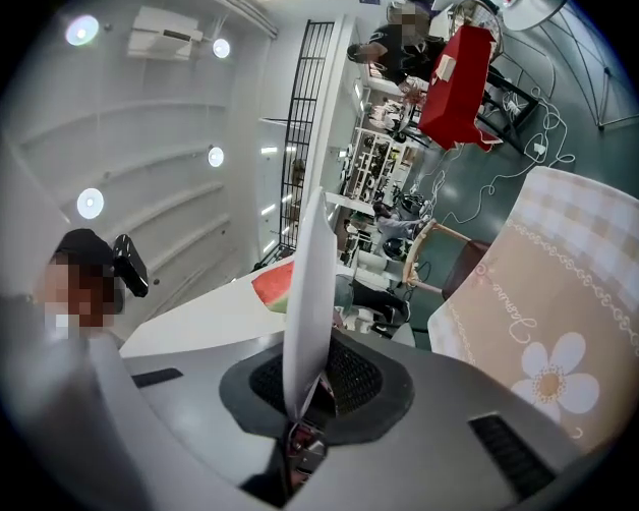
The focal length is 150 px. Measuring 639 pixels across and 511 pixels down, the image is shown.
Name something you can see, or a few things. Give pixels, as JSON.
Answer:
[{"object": "plate", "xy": [309, 293]}, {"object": "table", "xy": [543, 313]}, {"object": "watermelon", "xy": [275, 286]}]

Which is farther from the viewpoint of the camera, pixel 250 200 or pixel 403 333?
pixel 250 200

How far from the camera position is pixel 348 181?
13.740 ft

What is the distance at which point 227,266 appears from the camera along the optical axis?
6404 millimetres

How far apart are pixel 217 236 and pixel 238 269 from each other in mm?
2039

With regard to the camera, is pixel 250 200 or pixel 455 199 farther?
pixel 250 200

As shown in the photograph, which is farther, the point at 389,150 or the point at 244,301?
the point at 389,150

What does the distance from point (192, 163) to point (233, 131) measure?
1.616 meters

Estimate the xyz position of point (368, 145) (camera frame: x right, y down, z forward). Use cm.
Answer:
(130.9, -293.9, 345.9)

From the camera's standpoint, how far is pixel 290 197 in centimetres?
520.1

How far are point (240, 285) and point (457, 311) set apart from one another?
310.3cm

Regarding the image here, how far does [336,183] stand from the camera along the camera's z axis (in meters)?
5.091

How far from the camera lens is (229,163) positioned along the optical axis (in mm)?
4348

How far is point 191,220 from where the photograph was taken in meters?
4.289

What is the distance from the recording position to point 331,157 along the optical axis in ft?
14.081

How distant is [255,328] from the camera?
218.3 centimetres

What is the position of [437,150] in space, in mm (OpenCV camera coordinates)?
(2090, -1872, 2002)

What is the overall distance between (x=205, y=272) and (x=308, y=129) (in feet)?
20.729
